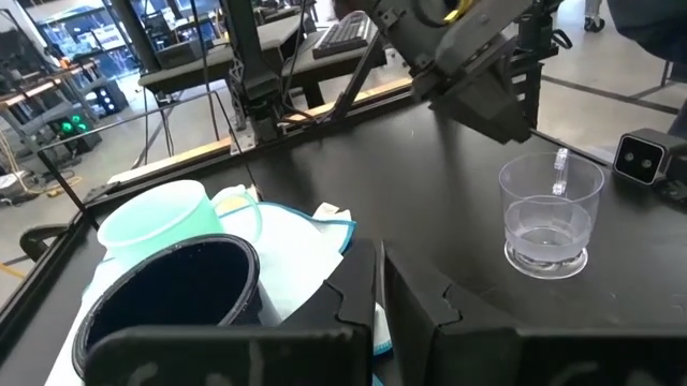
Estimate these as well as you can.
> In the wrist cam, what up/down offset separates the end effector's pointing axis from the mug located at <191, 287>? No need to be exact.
down: 9 centimeters
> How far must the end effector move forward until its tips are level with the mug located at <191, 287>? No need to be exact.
11 centimeters
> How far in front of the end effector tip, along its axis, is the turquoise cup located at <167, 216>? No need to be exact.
15 centimeters
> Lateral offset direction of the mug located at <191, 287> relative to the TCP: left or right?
left
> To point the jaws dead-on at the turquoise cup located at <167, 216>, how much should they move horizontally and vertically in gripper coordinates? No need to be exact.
left: 15 centimeters, down: 5 centimeters
